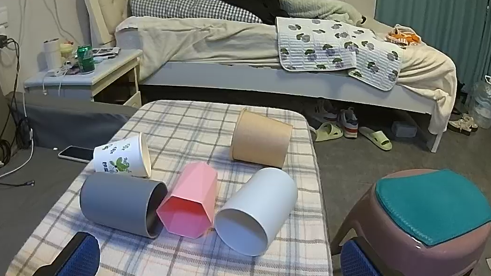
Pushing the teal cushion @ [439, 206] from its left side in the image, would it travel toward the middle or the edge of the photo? the edge
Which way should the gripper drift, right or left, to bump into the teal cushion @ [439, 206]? right
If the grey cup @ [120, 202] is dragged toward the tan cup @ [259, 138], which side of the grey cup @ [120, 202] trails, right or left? left
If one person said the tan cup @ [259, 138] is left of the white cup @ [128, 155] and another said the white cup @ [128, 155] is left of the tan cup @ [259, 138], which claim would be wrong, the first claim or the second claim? the first claim
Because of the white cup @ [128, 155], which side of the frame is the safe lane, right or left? right
